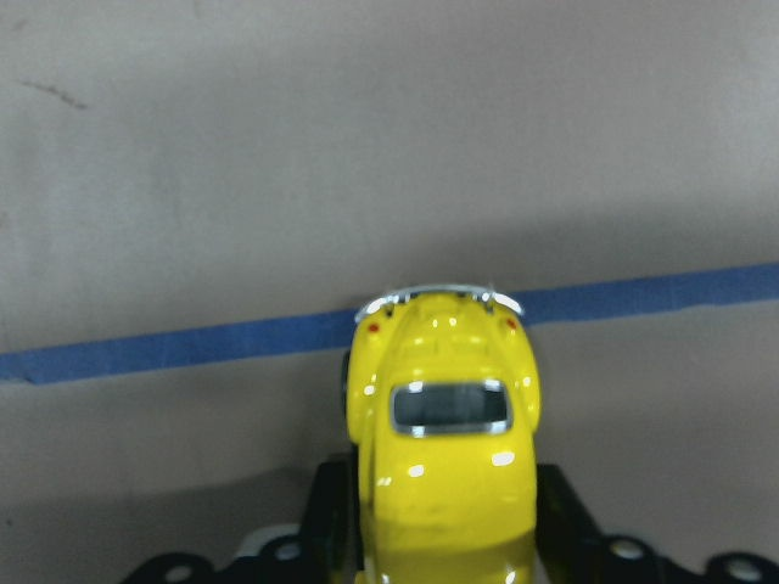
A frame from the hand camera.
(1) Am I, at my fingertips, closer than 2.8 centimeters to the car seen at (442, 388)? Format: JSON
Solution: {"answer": false}
